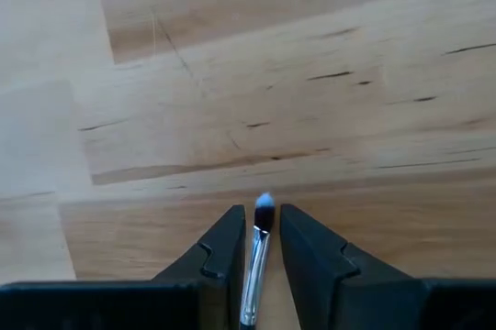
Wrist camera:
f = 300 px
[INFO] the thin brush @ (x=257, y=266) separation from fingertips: 22mm
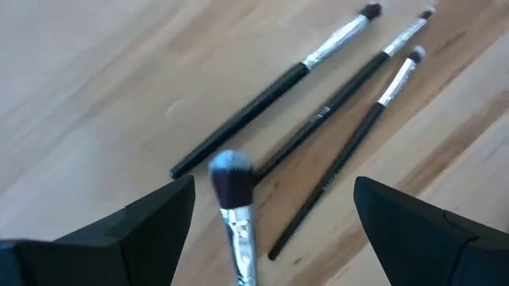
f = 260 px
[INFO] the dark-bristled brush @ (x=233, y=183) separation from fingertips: 23mm
